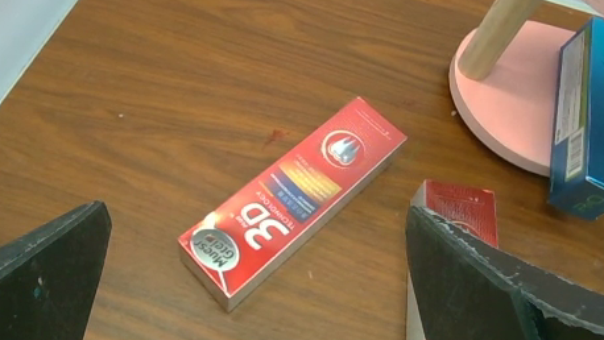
Would the blue toothpaste carton at <594, 149> need to move right to be level horizontally with the gripper, the gripper staying put?
Answer: no
Which way across the photo must the blue toothpaste carton at <594, 149> be dragged so that it reaches the red carton at <253, 232>? Answer right or left.
Answer: left
Is it true that advancing the gripper 7 centimetres would make its fingertips overshoot the red carton at <253, 232>?
Answer: no
Quick check: if the gripper pushes 28 centimetres straight ahead, do the fingertips go beyond the blue toothpaste carton at <594, 149>?
Answer: yes
Tell me whether the red carton at <253, 232> needs to go down or up in the image to reach the blue toothpaste carton at <594, 149>.
Answer: up
